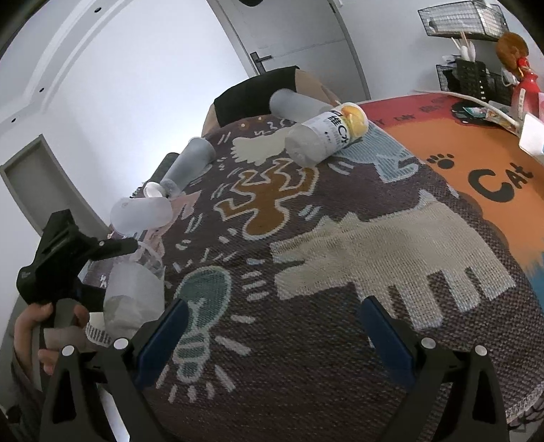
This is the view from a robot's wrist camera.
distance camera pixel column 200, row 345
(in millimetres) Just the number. 161
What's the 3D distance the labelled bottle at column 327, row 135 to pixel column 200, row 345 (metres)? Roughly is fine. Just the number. 0.29
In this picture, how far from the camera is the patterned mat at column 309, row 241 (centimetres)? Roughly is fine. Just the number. 20
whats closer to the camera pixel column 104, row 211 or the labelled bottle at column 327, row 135 labelled bottle at column 327, row 135
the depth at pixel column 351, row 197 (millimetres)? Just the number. 224
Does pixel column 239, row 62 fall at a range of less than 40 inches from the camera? no
